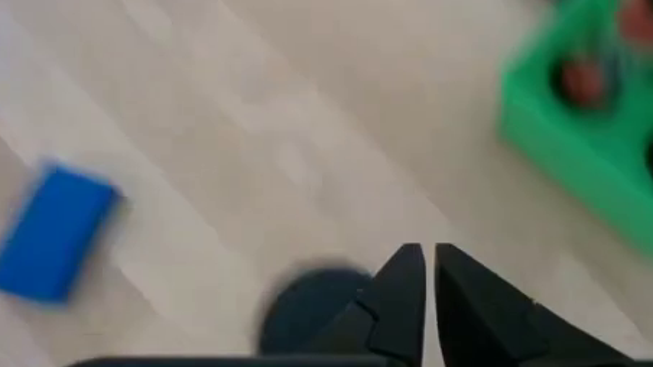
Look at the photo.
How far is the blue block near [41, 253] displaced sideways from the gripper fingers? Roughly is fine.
174 mm left

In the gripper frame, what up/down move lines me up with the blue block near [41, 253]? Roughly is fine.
54 mm down

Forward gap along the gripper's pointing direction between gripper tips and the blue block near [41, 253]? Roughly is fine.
100 mm

